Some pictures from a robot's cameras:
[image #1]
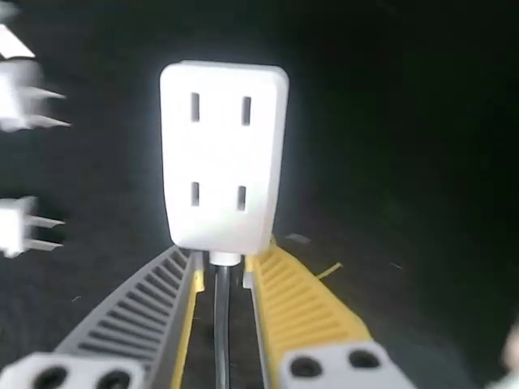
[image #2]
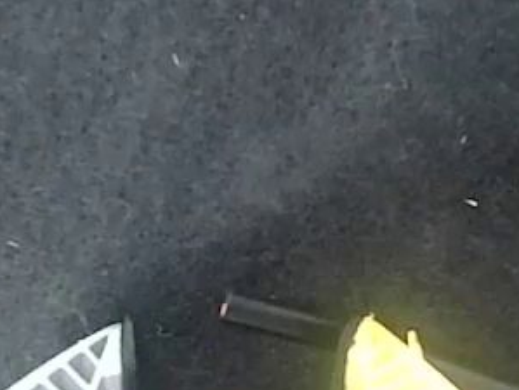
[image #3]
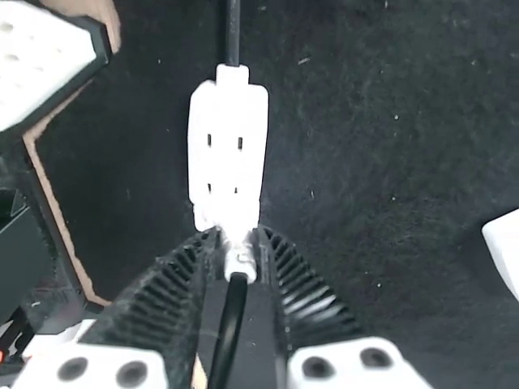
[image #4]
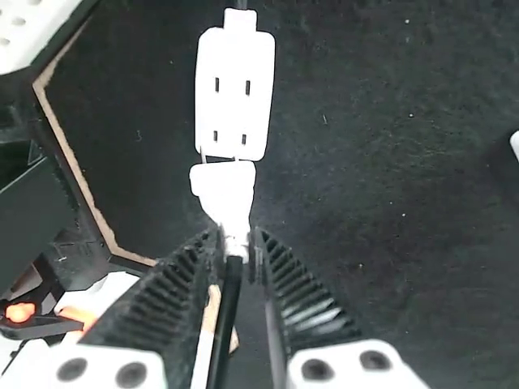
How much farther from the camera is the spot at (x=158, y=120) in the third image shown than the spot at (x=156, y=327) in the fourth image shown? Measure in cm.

6.7

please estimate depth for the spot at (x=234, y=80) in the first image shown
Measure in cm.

10.0

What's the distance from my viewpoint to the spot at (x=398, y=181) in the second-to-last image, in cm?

16.0

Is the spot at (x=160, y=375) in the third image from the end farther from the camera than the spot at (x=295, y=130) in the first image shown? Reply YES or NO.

NO

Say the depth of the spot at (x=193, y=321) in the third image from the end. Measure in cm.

11.2

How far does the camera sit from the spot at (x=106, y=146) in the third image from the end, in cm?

10.7

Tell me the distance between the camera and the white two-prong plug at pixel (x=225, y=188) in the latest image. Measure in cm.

12.9

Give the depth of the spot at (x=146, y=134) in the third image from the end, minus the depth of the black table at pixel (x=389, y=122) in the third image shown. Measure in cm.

-4.0

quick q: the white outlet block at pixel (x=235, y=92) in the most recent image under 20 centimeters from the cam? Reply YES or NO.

YES

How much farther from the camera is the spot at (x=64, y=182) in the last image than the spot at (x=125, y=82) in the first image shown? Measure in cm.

3.6

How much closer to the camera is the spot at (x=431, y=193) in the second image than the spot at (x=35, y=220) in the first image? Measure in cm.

6.1

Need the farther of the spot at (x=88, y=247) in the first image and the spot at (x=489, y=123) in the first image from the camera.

spot at (x=88, y=247) in the first image

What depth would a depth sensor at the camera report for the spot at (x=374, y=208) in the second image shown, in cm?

11.0

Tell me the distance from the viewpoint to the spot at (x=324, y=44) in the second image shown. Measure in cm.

10.5

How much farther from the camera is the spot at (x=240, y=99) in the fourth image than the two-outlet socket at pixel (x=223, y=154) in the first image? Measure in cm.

3.3

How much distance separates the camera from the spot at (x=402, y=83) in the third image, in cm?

13.9

